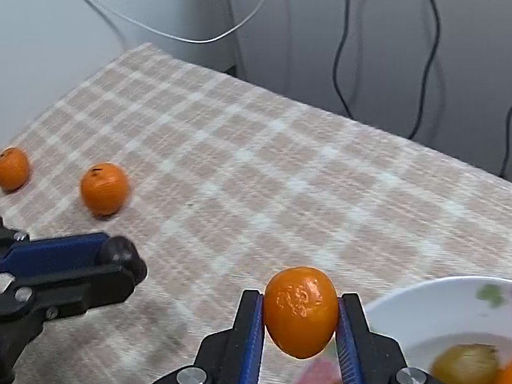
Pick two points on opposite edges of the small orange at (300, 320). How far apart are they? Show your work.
Real size: about 2.9 cm
Edges: (300, 266), (300, 359)
Size in the image = 359 - 266 = 93 px
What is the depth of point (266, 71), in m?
0.590
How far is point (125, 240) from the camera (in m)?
0.164
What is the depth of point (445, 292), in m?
0.172
